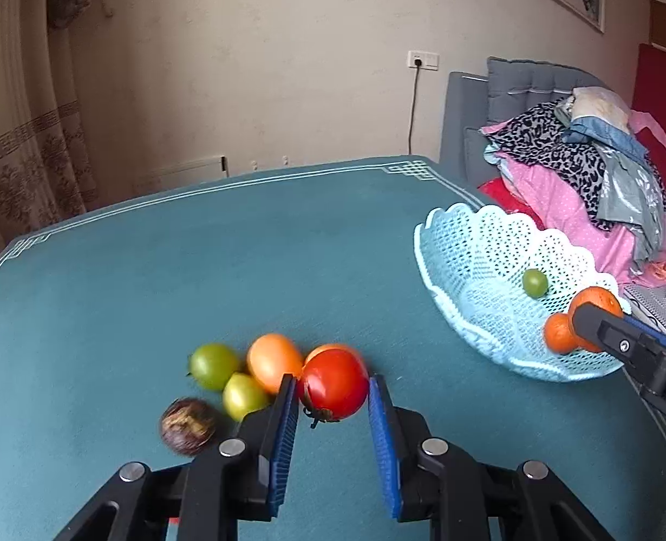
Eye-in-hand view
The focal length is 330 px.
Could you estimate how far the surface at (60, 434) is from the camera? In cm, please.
16.6 cm
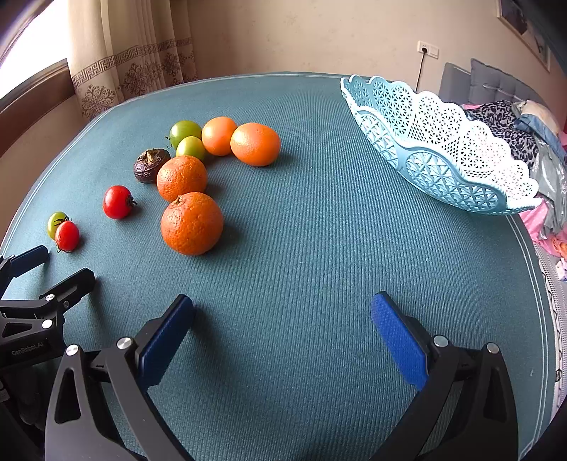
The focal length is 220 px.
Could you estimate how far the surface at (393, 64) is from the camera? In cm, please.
96.8 cm
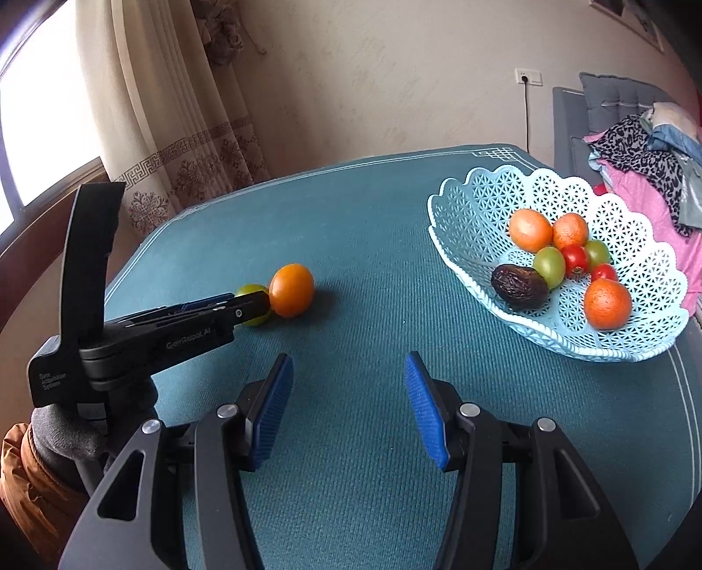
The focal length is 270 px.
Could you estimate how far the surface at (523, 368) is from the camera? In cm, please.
13.7 cm
